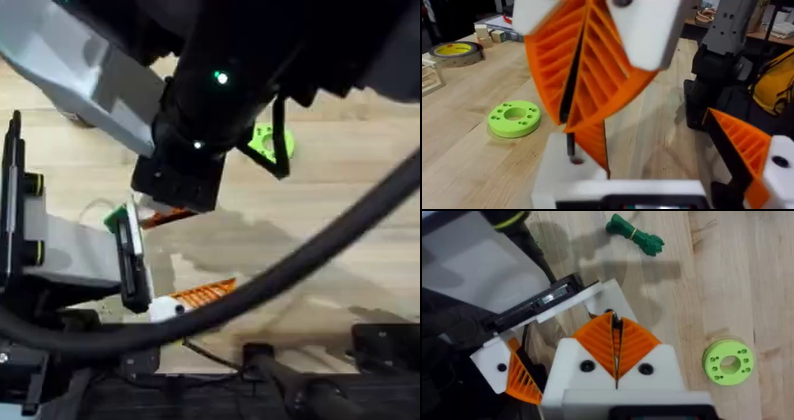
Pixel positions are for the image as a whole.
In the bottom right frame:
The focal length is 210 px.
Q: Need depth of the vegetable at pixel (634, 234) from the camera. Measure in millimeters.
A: That's 344 mm.
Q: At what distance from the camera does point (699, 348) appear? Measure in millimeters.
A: Its depth is about 406 mm.
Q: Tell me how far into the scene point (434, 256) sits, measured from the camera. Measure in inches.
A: 4.7 in.
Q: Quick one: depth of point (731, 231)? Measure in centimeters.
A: I'd estimate 36.1 cm.
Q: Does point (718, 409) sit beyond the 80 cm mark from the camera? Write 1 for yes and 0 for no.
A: 0
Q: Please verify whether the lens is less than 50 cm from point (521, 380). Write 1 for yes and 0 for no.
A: 1
